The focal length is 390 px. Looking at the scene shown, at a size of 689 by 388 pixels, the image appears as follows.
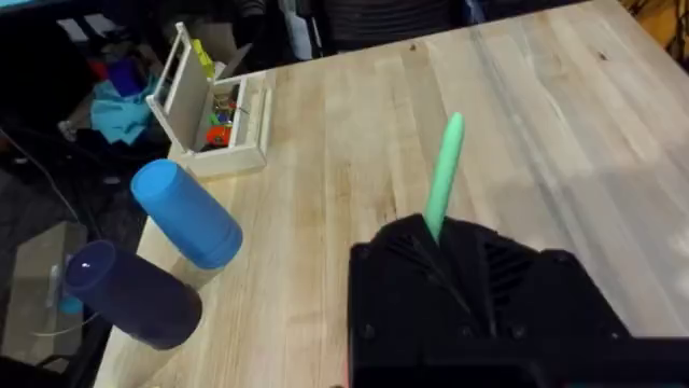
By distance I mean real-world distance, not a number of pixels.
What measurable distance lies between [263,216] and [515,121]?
36.7 cm

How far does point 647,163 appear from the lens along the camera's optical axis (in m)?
0.454

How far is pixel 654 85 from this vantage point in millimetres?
521

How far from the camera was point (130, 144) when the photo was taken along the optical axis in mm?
1835

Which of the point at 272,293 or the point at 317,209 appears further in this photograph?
the point at 317,209

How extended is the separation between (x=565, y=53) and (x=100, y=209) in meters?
2.009

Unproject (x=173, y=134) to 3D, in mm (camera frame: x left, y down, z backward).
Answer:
(227, -86, -531)

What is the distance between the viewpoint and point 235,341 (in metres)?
0.433

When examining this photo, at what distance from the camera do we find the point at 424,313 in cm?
13.1

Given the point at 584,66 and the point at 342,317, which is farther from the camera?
the point at 584,66

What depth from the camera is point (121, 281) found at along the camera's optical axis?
14.48 inches

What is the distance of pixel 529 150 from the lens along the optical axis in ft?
1.645

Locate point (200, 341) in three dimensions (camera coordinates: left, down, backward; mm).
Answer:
(159, 161, -442)

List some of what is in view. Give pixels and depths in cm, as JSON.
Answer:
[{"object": "dark cylinder", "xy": [132, 291], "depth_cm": 38.1}]

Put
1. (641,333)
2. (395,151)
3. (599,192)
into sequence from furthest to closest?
1. (395,151)
2. (599,192)
3. (641,333)

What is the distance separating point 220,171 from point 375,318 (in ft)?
1.670

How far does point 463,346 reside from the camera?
110mm

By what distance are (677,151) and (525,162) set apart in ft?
0.537
